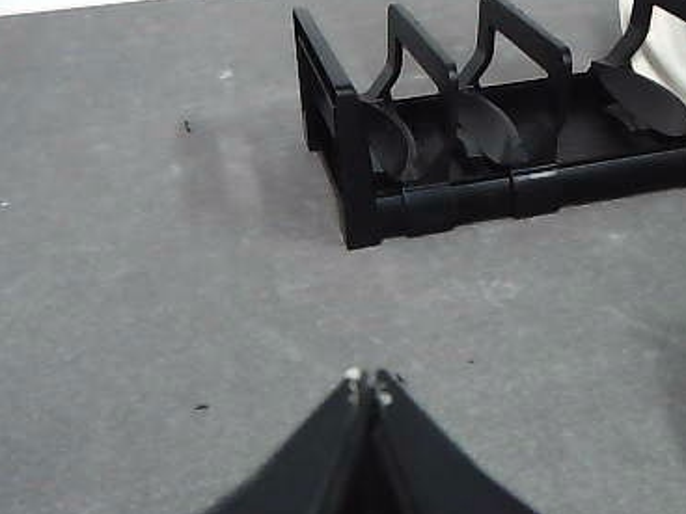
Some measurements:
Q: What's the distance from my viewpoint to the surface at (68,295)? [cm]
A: 36.9
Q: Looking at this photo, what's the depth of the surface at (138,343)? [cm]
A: 33.8
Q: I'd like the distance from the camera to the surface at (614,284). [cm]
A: 35.2
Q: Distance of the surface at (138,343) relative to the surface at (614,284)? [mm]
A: 196
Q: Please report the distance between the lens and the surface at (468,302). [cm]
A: 34.7
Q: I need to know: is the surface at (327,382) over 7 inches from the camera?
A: yes
